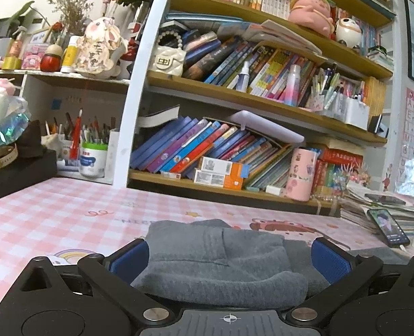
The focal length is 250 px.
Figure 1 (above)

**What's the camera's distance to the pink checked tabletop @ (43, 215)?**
Around 349 mm.

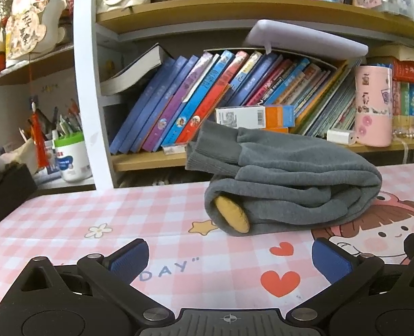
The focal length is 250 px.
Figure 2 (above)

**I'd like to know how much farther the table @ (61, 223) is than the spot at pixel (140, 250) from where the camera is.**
Around 208 mm.

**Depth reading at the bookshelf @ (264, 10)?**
Around 414 mm.

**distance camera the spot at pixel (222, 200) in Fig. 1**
Around 775 mm.

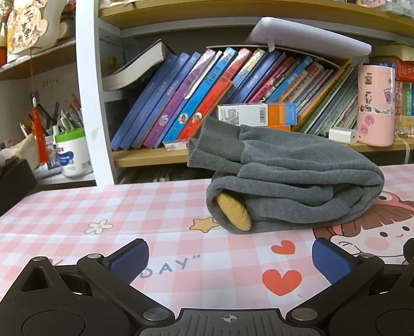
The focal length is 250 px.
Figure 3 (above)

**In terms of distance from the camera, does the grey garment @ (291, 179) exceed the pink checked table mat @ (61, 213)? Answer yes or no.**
No.

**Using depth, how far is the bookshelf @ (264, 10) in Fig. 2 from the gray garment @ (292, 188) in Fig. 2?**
Around 367 mm.

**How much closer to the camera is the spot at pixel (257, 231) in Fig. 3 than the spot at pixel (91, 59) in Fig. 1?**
350 mm.

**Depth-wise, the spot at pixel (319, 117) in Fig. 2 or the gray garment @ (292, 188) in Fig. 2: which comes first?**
The gray garment @ (292, 188) in Fig. 2.

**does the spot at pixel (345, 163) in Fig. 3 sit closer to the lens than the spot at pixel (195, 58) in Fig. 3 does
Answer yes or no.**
Yes.

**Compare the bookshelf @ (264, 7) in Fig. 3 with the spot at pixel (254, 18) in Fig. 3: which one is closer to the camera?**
The bookshelf @ (264, 7) in Fig. 3.

